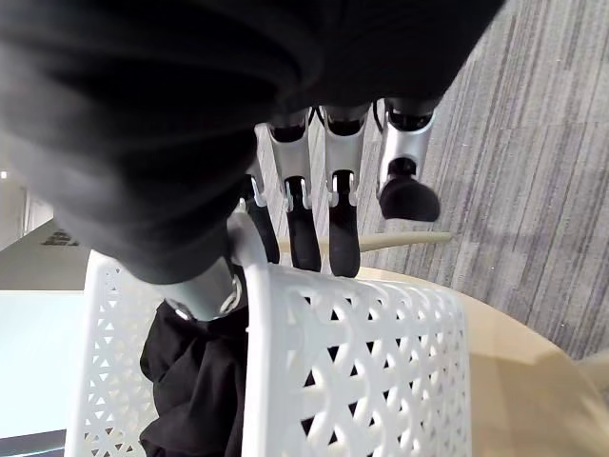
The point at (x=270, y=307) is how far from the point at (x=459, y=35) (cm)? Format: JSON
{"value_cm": 7.6}

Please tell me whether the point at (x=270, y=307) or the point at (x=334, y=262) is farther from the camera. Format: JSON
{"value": "point at (x=334, y=262)"}

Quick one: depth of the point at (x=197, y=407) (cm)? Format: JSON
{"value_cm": 12.9}

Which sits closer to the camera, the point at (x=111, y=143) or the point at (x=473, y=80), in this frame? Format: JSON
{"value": "point at (x=111, y=143)"}

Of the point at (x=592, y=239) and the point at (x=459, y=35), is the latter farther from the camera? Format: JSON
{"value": false}

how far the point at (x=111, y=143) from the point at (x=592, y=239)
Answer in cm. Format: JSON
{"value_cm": 92.9}

